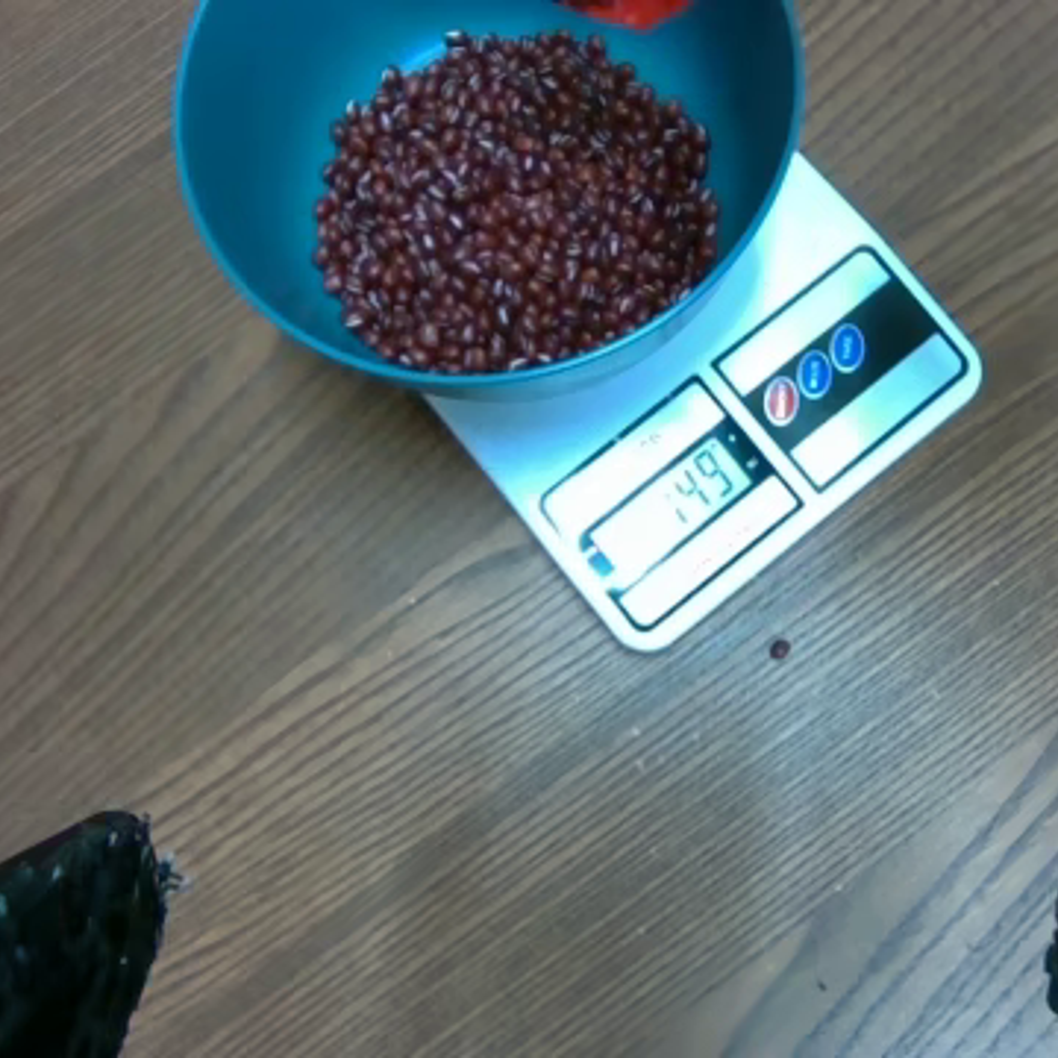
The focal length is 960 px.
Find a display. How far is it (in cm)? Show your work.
Location: (703, 483)
Edge pixels: (607, 559), (733, 458)
Size in the image = sqrt((733 - 607)^2 + (559 - 458)^2) = 161 px
True size ≈ 5.2 cm
Distance from the camera = focal length * true size / size in the image = 960 * 5.2 / 161 = 31.0 cm
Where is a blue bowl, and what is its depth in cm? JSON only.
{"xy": [286, 57], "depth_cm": 28.9}
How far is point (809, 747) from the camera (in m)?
0.307
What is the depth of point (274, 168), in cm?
28.8
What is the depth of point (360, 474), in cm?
33.5
